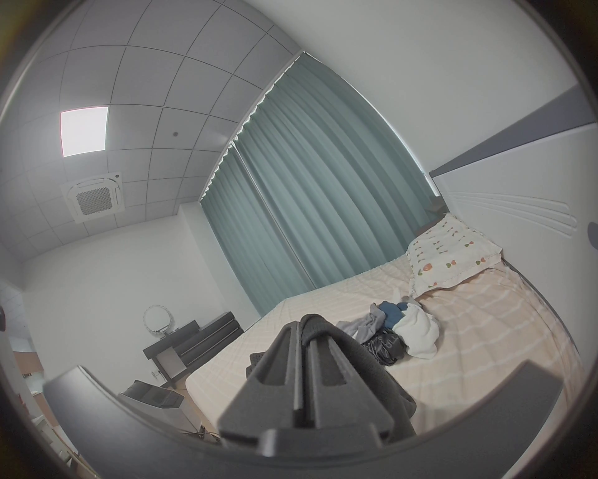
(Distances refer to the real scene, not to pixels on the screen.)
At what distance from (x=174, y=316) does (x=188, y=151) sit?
2754mm

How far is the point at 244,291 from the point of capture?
10.202 ft

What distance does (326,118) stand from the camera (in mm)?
1482

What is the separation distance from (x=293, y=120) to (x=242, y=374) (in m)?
2.43

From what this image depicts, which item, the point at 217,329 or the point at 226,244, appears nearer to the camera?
the point at 217,329

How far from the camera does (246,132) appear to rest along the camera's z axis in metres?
2.08

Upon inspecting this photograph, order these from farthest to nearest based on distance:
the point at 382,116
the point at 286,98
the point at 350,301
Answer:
the point at 286,98
the point at 382,116
the point at 350,301

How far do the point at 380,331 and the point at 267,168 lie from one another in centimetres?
214.1

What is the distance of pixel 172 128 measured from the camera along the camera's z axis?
1433 millimetres

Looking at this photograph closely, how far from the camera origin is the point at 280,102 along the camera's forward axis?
5.483ft

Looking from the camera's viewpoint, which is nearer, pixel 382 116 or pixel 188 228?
pixel 382 116

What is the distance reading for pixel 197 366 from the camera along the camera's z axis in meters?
1.90

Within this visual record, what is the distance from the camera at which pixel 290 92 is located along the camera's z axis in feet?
5.15

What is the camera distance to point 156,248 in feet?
8.29

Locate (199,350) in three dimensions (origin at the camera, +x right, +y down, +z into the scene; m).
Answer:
(-1.601, 1.798, 2.051)

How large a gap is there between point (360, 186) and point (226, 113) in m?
2.00

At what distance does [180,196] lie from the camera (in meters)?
2.70

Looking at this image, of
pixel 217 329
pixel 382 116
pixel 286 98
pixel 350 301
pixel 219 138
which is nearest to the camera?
pixel 350 301

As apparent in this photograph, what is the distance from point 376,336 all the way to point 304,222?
1.62 metres

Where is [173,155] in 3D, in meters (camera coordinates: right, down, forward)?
(-1.803, -1.207, 1.802)

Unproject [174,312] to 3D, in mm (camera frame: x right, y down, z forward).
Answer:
(-2209, 1287, 2297)

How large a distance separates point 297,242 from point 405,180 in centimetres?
144.6

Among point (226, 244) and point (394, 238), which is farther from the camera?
point (226, 244)
